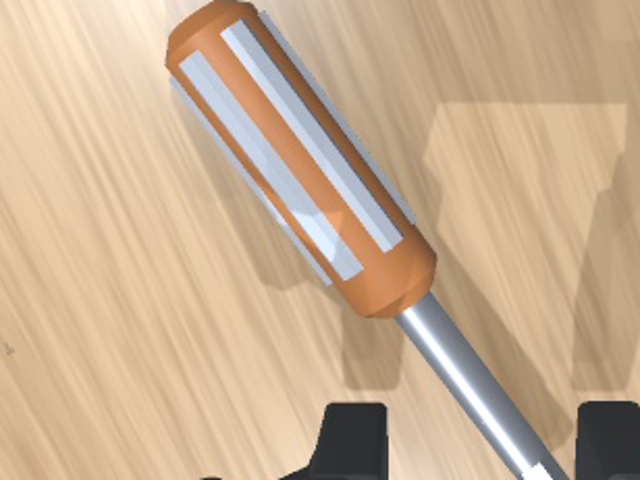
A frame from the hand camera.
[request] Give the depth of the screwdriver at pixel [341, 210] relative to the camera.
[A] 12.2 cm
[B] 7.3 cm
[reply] [A] 12.2 cm
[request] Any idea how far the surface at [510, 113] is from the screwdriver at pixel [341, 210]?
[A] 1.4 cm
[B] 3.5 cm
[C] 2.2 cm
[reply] [B] 3.5 cm
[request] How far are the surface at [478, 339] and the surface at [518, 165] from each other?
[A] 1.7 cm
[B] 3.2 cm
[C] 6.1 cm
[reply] [B] 3.2 cm
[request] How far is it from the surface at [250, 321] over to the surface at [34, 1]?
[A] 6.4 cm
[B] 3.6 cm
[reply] [A] 6.4 cm
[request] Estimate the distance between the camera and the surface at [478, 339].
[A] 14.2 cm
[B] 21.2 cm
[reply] [A] 14.2 cm
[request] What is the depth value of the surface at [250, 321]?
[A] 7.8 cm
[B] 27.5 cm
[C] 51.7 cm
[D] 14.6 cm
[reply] [D] 14.6 cm
